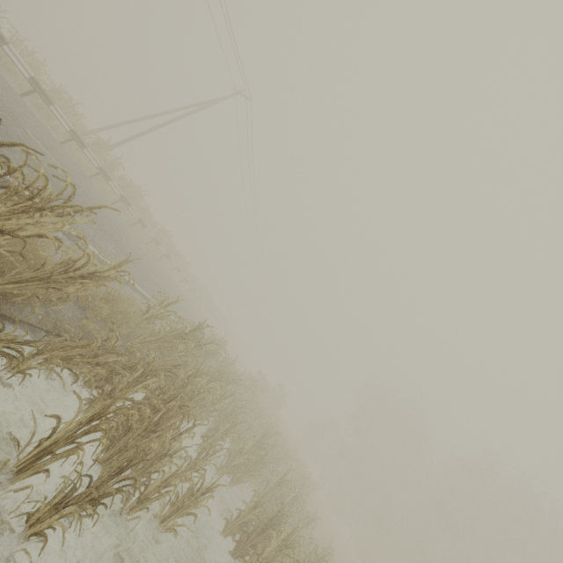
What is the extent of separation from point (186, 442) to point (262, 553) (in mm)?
3539

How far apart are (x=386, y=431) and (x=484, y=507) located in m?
10.2

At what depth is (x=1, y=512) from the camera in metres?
3.29

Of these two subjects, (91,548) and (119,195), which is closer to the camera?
(91,548)

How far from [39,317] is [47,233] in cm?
221

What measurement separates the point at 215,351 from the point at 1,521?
25.7 feet

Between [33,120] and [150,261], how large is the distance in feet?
26.0

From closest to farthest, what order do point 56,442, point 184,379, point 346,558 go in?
1. point 56,442
2. point 184,379
3. point 346,558

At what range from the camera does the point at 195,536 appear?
245 inches

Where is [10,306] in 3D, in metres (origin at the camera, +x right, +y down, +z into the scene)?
(-4.18, 0.39, 4.35)

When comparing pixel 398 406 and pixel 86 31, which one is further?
pixel 86 31

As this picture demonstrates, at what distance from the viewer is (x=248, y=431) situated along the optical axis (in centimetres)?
1248

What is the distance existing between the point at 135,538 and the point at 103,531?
73 cm

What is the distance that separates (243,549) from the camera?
6816mm

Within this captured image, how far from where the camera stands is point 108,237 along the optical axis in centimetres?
1050

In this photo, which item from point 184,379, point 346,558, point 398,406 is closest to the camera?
point 184,379

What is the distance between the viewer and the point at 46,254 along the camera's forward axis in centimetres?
417

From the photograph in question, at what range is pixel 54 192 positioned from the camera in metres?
7.88

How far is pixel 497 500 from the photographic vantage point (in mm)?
26734

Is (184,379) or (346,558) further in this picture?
(346,558)

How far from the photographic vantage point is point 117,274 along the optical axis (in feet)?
18.5

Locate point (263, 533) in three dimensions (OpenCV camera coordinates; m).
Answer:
(-0.44, 6.21, 6.94)
